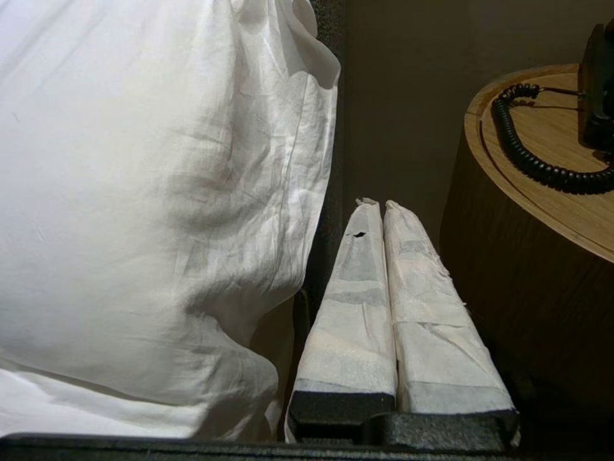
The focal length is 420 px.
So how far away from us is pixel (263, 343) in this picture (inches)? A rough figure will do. 15
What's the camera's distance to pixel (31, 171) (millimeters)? 247
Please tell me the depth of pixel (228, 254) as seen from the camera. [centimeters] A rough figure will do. 28
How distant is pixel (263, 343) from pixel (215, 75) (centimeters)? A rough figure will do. 23
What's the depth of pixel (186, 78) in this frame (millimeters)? 300
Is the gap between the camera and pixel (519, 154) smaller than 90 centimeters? yes
